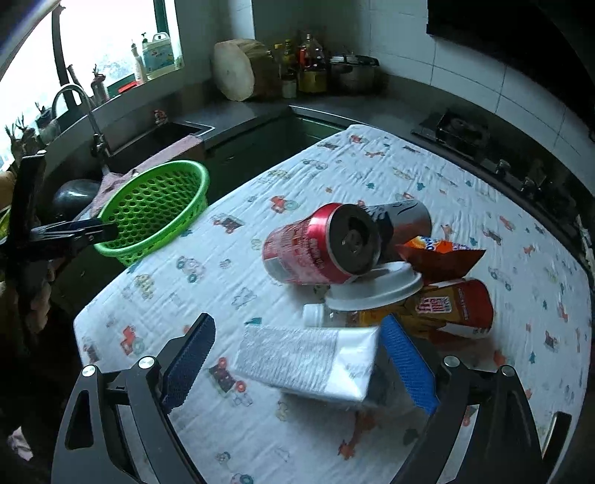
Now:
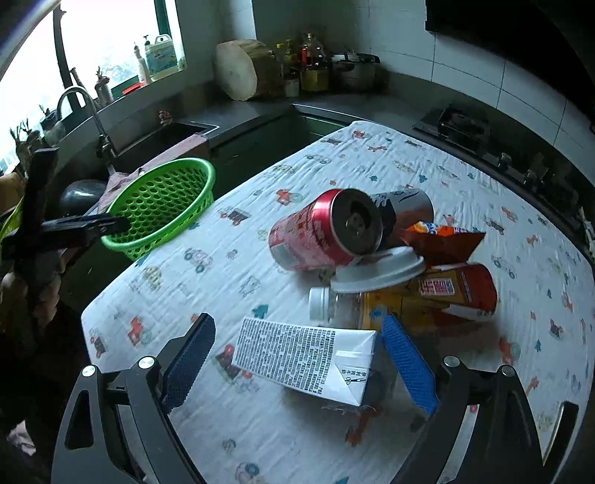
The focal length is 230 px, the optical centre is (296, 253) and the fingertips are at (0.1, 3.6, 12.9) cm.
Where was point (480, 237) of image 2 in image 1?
[479, 254]
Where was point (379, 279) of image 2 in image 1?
[375, 298]
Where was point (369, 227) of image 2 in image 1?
[366, 244]
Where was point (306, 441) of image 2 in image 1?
[301, 453]
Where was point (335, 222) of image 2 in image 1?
[332, 239]
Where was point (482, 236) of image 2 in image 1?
[481, 254]
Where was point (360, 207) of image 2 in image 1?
[358, 223]
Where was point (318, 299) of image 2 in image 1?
[312, 315]
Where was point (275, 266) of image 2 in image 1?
[269, 278]
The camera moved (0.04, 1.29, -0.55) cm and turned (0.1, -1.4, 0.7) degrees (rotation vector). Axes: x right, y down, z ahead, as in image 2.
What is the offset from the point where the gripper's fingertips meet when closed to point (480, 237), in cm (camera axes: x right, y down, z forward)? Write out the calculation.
In image 1: (479, 254)
Lens distortion: too large to triangulate
Depth by eye ~ 15.2 cm
Right of the camera ~ 16.0 cm
Down from the camera ~ -1.4 cm
Offset = (right, down, depth) - fingertips = (16.0, -1.4, 15.2) - (0.1, 3.6, 12.9) = (15.9, -5.0, 2.3) cm
Is that point where the fingertips would close? no
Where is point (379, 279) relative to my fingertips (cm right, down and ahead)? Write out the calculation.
In image 1: (375, 298)
Lens distortion: small
Without the rotation = (375, 298) rotated by (-0.1, 1.4, -0.7) degrees = (382, 298)
Shift in y = 298 - 279 = 19 px
Pixels from centre = 298 - 253 = 45 px
Depth = (focal length * move down - pixels from centre * move ahead) / shift = (230 * 1.29 - 45 * (-0.55)) / 19 = (296.7 - (-24.75)) / 19 = 321.45 / 19 = 16.9 cm
Right of the camera ~ 6.4 cm
Down from the camera ~ 2.0 cm
Offset = (right, down, depth) - fingertips = (6.4, 2.0, 16.9) - (0.1, 3.6, 12.9) = (6.3, -1.6, 4.0) cm
Is that point where the fingertips would close? no
